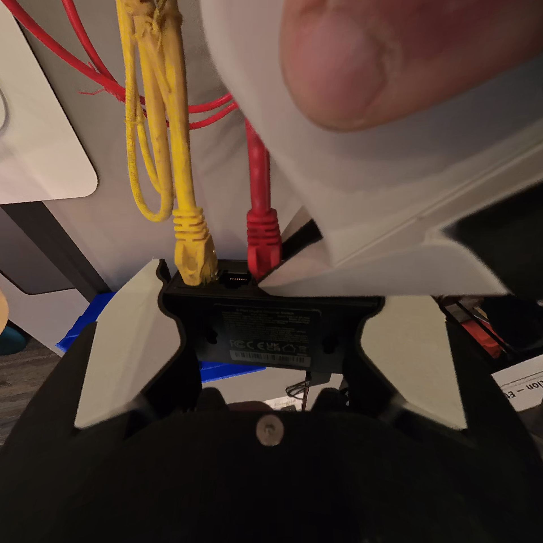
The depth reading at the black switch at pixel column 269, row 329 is 9.7 centimeters.
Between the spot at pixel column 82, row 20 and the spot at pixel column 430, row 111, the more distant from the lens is the spot at pixel column 82, row 20.
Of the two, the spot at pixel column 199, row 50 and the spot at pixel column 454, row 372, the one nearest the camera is the spot at pixel column 454, row 372.
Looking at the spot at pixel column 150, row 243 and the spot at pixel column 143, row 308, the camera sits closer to the spot at pixel column 143, row 308.
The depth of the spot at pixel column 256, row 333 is 9.9 centimeters.
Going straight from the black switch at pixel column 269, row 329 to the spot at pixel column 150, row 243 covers 32.5 centimeters.
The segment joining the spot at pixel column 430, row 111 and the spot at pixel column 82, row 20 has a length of 32.3 centimeters.
